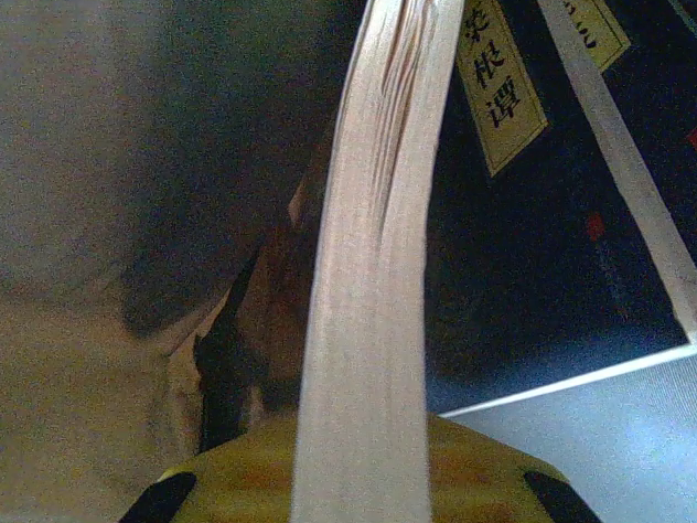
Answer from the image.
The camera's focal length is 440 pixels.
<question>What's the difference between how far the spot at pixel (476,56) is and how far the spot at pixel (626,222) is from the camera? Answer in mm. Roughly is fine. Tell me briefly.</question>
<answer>Approximately 48 millimeters.</answer>
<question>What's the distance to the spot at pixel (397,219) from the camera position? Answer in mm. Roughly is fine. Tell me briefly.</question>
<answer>66 millimeters.</answer>
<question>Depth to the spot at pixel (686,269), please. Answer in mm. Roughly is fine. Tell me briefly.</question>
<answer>The camera is 98 millimeters from the spot at pixel (686,269).</answer>
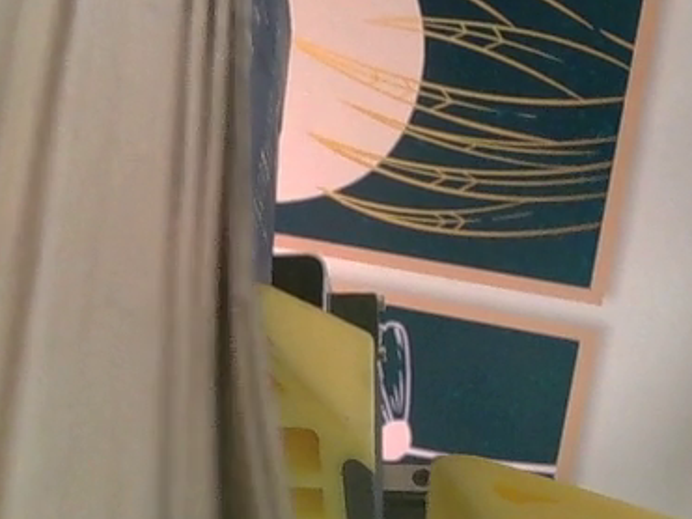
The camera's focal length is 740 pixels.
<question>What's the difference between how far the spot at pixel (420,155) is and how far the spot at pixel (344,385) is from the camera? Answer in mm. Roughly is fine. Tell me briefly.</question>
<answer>Approximately 475 millimeters.</answer>
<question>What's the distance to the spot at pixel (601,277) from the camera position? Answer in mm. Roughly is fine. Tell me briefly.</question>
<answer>610 millimeters.</answer>
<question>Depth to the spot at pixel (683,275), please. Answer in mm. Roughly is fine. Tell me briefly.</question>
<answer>The camera is 599 millimeters from the spot at pixel (683,275).</answer>
